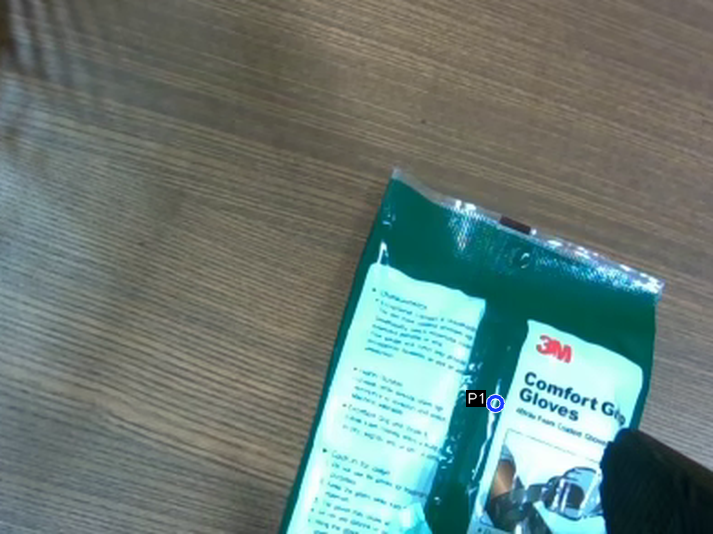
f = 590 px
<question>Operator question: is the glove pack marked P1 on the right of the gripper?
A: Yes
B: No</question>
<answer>A: Yes</answer>
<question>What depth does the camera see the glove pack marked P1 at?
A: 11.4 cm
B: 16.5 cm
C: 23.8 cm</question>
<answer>C: 23.8 cm</answer>
